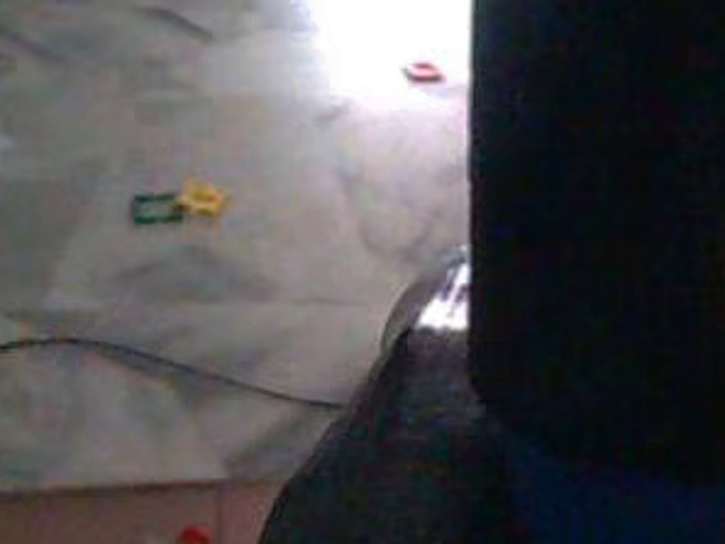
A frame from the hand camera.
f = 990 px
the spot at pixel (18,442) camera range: 1103 millimeters
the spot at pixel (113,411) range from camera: 1142 millimeters
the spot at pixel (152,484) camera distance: 1064 millimeters
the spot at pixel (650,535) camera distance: 58 millimeters
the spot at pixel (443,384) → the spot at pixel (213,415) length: 1100 millimeters
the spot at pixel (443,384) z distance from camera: 66 millimeters
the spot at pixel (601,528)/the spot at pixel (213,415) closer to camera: the spot at pixel (601,528)
